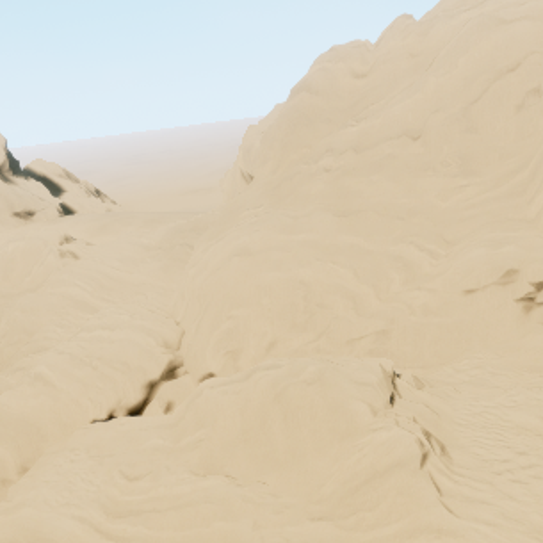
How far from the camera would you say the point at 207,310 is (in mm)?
26543

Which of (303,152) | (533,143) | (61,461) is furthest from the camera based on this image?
(303,152)

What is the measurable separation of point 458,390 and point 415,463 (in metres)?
6.44

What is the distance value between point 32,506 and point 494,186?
22451mm

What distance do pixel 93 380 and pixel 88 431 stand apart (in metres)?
2.79

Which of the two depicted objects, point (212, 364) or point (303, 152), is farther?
point (303, 152)

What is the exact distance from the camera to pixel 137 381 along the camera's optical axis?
25441 mm

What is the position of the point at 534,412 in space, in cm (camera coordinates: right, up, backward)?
(771, -436, -1817)

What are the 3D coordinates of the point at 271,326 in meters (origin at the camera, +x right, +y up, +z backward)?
(-0.14, -2.58, -25.47)

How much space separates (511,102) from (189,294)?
1631 centimetres

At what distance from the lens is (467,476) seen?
15.7 m

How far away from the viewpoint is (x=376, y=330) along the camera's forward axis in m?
24.2

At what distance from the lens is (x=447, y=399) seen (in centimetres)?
1949

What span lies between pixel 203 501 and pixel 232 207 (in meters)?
17.9

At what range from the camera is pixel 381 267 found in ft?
81.3

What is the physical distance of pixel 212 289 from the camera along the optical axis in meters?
26.7

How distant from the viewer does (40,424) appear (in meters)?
24.5

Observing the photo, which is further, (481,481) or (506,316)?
(506,316)

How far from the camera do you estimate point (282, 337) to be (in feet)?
84.6

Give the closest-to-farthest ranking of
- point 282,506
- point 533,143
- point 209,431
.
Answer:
1. point 282,506
2. point 209,431
3. point 533,143

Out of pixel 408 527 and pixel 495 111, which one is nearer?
pixel 408 527

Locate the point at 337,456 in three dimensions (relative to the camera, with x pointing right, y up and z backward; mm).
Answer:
(1847, -5491, -16645)

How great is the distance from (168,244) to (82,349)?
1385 cm
